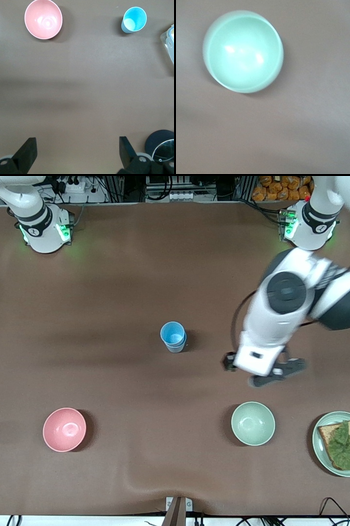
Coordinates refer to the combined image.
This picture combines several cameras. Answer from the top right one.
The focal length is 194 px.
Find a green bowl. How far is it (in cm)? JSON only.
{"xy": [243, 51], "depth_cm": 37.9}
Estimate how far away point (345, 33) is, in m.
0.380
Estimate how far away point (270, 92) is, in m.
0.400
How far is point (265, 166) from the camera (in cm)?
42.2
